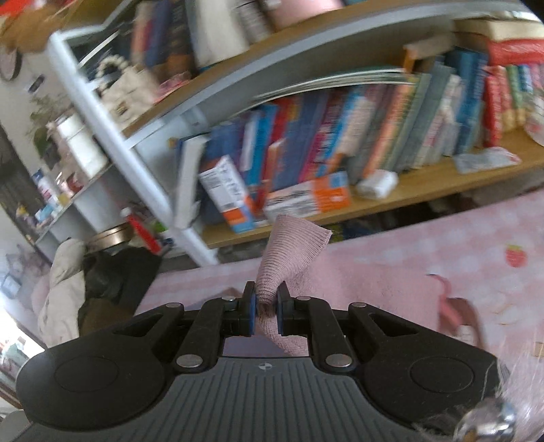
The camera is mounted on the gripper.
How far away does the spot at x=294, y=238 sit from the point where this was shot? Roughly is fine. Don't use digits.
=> sixteen centimetres
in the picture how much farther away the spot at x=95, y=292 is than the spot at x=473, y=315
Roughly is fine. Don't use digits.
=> thirty-three centimetres
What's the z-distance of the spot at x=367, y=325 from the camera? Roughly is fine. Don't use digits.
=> seven centimetres
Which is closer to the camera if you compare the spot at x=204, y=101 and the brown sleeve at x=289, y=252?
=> the brown sleeve at x=289, y=252
